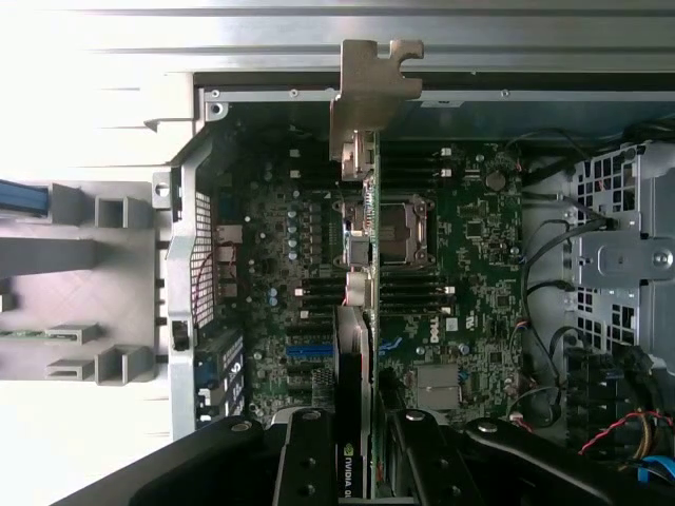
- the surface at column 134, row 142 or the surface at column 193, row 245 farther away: the surface at column 134, row 142
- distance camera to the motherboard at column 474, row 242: 42.3 cm
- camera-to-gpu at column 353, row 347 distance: 14.0 cm
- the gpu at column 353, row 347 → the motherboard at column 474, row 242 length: 31.6 cm
